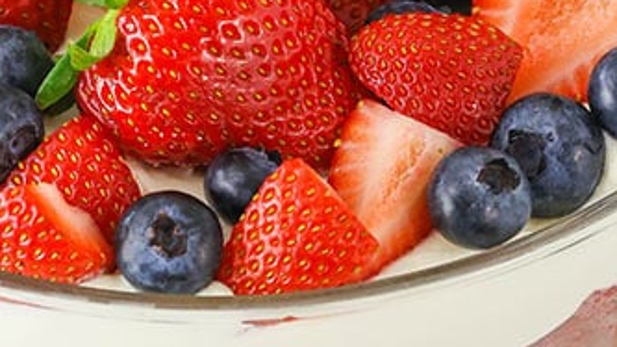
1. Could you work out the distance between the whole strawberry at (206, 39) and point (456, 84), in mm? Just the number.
35
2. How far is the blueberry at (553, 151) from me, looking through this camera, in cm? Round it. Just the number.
45
